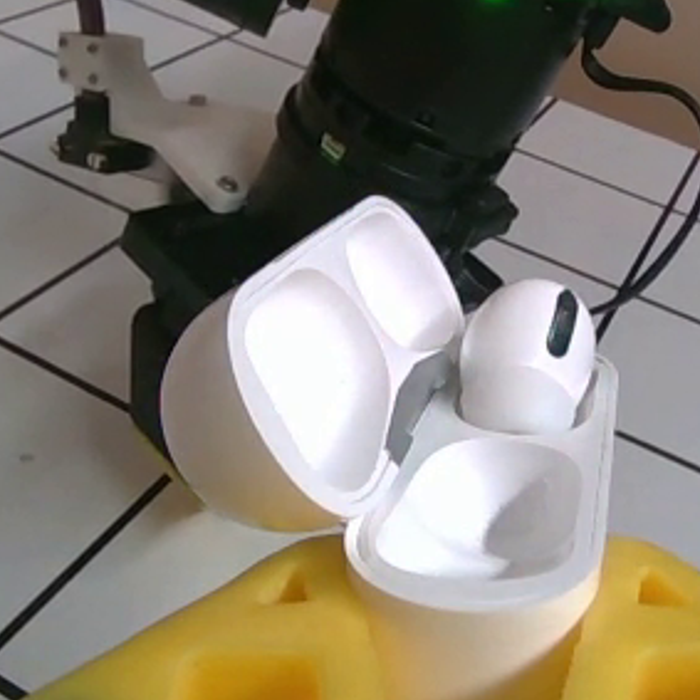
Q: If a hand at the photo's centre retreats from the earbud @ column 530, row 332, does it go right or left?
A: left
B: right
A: A
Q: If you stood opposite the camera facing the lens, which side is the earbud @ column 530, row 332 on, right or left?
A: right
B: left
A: B
